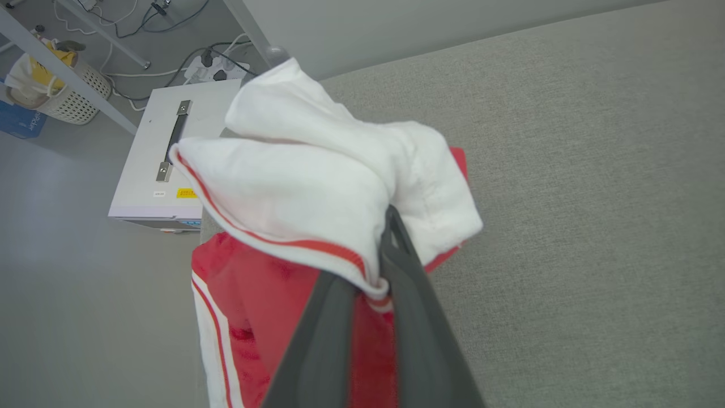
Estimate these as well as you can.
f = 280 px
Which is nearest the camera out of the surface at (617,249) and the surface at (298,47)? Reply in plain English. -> Between the surface at (298,47) and the surface at (617,249), the nearer to the camera turns out to be the surface at (617,249).
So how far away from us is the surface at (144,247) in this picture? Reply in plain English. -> The surface at (144,247) appears at a camera distance of 0.731 metres.
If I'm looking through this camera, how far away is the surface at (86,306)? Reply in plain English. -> The surface at (86,306) is at a depth of 0.710 metres.
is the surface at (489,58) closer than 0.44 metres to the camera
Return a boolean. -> true
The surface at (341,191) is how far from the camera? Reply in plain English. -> The camera's distance to the surface at (341,191) comes out to 0.087 metres.
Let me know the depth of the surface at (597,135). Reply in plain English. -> Along the camera's viewing axis, the surface at (597,135) is 0.233 metres out.
